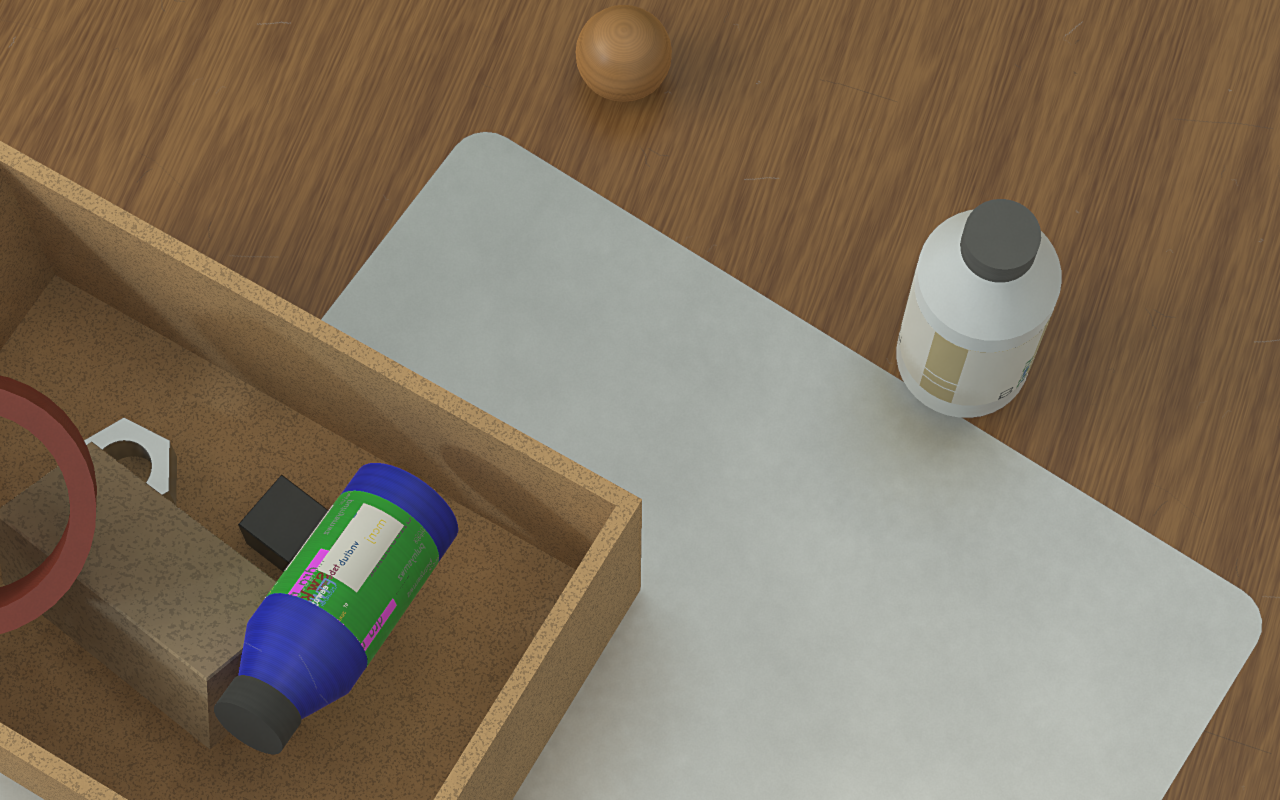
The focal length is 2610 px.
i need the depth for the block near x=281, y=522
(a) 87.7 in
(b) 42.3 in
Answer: (b) 42.3 in
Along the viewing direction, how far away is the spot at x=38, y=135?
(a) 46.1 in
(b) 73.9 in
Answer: (a) 46.1 in
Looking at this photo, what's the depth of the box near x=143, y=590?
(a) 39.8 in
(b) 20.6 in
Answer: (a) 39.8 in
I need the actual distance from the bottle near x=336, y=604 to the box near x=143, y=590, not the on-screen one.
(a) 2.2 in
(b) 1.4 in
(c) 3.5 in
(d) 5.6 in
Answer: (c) 3.5 in
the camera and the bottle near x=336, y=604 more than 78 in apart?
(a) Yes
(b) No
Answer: (b) No
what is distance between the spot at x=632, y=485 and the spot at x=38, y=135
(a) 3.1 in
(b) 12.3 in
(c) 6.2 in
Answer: (b) 12.3 in
